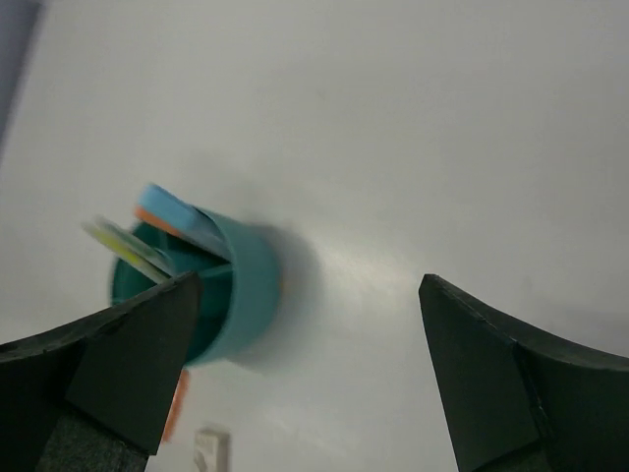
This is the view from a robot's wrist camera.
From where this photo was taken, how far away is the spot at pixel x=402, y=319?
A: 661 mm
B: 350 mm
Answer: B
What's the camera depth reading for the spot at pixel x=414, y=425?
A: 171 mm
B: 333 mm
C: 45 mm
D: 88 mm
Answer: B
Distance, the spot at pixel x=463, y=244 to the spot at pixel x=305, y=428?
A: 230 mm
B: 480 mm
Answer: A
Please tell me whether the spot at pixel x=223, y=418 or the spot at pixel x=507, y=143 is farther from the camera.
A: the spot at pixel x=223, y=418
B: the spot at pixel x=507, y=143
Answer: A
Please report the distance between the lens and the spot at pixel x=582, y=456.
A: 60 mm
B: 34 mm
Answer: A
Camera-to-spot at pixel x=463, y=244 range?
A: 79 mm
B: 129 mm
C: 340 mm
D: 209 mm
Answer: C
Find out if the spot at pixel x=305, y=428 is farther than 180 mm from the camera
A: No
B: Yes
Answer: B
